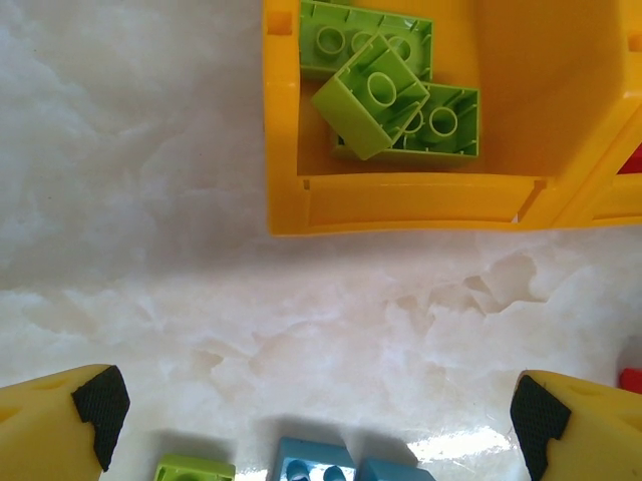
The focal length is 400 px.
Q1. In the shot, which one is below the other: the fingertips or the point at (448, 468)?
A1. The point at (448, 468) appears below the fingertips in the shot.

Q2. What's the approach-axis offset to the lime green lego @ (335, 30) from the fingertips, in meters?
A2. About 0.130 meters.

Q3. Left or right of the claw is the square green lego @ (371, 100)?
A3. I'd say right.

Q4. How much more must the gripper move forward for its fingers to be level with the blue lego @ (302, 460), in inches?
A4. Approximately 1.5 inches.

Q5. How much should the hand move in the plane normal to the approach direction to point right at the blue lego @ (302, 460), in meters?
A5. To line the gripper up with the blue lego @ (302, 460) in its own frame, it should move 0.006 meters left and 0.080 meters down.

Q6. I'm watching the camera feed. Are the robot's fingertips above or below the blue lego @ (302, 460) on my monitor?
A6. The robot's fingertips appear above the blue lego @ (302, 460) in the picture.

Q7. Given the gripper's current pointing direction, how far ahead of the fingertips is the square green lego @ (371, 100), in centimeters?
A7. 8.1 centimeters forward.

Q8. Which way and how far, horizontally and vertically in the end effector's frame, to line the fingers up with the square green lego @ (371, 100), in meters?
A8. Move the gripper 0.019 meters right and 0.056 meters up.

